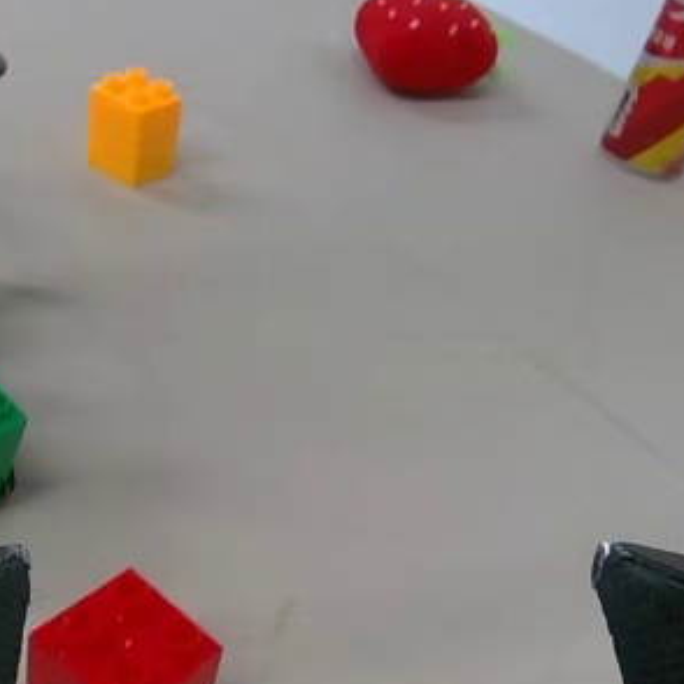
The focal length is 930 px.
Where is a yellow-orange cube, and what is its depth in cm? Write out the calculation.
Pixel: (136, 105)
Opposite edges: (134, 68), (134, 184)
Size in the image = 184 - 68 = 116 px
True size ≈ 5.1 cm
Distance = focal length * true size / size in the image = 930 * 5.1 / 116 = 40.9 cm
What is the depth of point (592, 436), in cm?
34.6
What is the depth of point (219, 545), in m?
0.269
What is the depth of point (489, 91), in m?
0.624
